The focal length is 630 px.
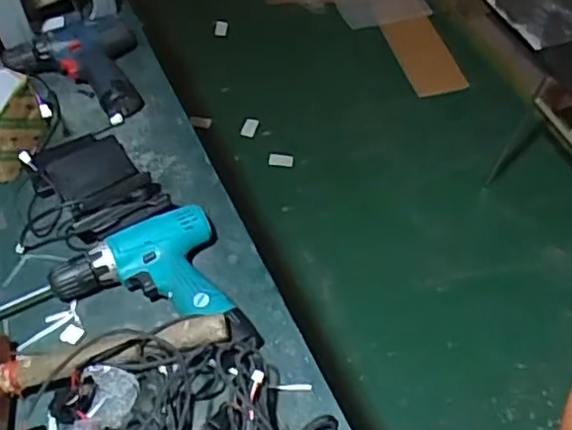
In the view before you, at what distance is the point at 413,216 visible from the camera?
1.693m

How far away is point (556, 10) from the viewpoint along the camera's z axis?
1749 millimetres

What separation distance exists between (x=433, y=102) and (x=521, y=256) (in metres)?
0.590

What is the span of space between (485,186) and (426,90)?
0.509 meters

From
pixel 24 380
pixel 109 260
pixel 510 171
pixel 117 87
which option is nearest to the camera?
pixel 24 380

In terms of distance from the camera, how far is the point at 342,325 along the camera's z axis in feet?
4.803

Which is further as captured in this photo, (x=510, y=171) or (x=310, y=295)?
(x=510, y=171)

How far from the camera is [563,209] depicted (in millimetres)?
1715

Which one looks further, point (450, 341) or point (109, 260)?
point (450, 341)

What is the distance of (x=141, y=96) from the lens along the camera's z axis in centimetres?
83.9

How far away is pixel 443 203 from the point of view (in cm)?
173.7

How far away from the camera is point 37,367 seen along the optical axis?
591mm

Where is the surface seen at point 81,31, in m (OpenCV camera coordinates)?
(-0.273, -0.245, 0.833)

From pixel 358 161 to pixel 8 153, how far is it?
1193 millimetres

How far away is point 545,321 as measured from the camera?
4.772ft

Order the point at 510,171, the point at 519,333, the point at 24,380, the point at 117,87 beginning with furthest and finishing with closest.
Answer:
the point at 510,171, the point at 519,333, the point at 117,87, the point at 24,380

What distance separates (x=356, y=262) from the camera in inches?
61.05

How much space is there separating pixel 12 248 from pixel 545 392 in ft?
3.714

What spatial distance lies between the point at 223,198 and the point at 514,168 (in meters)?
1.246

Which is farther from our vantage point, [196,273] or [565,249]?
[565,249]

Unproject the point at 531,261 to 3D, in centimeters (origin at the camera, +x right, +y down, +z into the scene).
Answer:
(60.6, 11.5, 157.8)

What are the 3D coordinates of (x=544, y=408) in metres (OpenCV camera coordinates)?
(0.544, 0.408, 1.338)

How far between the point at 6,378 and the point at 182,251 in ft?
0.714
